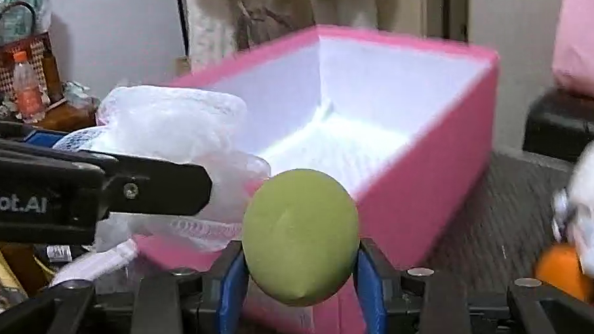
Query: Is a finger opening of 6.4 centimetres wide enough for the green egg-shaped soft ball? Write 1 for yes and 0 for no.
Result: 1
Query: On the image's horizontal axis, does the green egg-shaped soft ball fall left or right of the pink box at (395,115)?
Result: left
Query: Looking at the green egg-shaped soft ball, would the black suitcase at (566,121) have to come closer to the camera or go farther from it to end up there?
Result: closer
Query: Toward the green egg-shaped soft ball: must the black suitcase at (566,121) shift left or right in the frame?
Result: left
